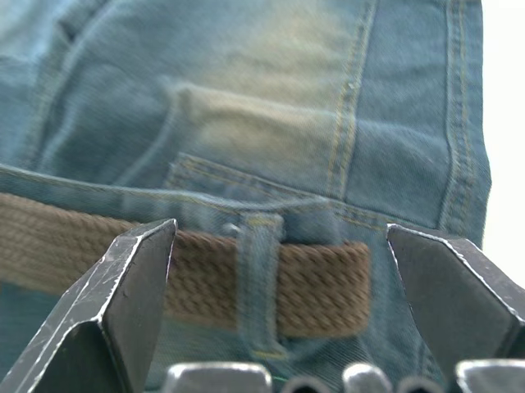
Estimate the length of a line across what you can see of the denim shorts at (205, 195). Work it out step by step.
Physical span ≈ 22.9 cm
Endpoints: (18, 195), (486, 195)
Apparent span = 486 - 18 = 468 px
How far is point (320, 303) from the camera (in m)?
0.113
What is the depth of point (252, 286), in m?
0.113
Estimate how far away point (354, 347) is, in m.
0.117
